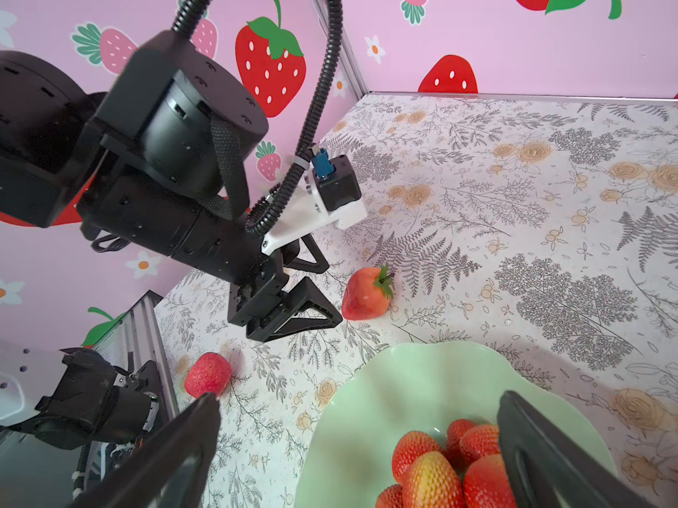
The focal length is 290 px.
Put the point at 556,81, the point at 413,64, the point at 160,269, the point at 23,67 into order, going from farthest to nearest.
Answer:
the point at 160,269, the point at 413,64, the point at 556,81, the point at 23,67

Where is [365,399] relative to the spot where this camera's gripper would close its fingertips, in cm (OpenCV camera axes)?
(1.9, 7.8, 16.9)

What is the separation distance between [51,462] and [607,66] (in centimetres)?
105.2

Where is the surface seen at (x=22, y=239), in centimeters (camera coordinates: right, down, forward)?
(-56.4, -2.5, 54.9)

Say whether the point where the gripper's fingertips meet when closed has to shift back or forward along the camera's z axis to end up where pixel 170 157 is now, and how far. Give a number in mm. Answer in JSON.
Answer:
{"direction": "forward", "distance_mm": 63}

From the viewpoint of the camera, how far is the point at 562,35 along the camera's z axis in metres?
0.393

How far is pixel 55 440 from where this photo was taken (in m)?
0.370

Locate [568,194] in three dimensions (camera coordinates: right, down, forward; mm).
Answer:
(284, -70, 331)

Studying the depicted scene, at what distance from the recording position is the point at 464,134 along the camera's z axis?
0.485 m

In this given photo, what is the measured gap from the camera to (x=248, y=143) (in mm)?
160

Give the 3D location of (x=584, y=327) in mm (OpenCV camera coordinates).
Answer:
(230, 65, 252)

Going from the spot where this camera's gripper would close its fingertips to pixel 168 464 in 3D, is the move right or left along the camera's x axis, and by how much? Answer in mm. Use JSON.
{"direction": "left", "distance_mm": 48}

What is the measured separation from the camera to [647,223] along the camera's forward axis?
272mm

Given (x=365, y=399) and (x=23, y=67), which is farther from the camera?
(x=365, y=399)

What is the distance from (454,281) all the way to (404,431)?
167 mm

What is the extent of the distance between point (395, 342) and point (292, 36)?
70.2cm

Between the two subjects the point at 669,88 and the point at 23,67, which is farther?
the point at 669,88

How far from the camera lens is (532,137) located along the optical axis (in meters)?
0.407

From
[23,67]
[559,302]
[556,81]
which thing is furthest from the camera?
[556,81]

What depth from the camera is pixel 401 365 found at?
260mm

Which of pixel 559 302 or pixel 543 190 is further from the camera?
pixel 543 190

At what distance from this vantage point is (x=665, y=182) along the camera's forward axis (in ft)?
0.929

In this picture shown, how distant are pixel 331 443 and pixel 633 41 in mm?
580

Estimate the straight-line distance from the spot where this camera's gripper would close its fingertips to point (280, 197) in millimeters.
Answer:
130

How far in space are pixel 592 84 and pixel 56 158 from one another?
24.40 inches

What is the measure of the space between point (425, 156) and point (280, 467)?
1.570ft

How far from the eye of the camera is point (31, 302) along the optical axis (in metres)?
0.588
